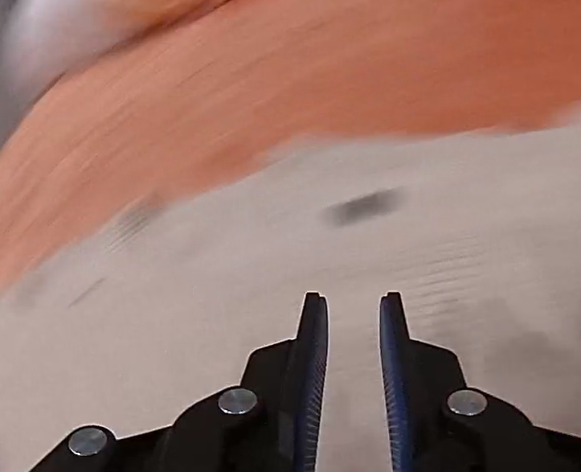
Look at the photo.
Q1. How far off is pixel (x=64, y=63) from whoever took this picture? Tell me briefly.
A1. Depth: 86.9 centimeters.

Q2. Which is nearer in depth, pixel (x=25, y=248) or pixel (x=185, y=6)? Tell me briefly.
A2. Pixel (x=25, y=248) is nearer the lens.

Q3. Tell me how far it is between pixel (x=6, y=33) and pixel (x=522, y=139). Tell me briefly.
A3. Looks like 188.2 centimeters.

